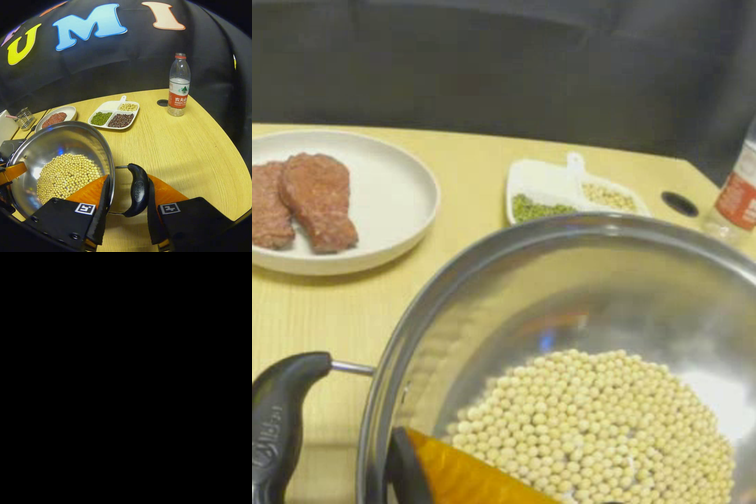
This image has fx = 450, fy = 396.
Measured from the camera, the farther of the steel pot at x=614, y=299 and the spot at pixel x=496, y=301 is the steel pot at x=614, y=299.
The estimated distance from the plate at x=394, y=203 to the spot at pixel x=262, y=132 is 23.4 centimetres.
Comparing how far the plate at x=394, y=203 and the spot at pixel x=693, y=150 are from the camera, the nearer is the plate at x=394, y=203.
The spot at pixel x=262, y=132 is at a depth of 45.8 centimetres.
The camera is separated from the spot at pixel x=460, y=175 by 47.2 centimetres.
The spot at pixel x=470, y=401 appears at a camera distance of 20.1 centimetres.
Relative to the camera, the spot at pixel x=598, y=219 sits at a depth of 23.5 centimetres.
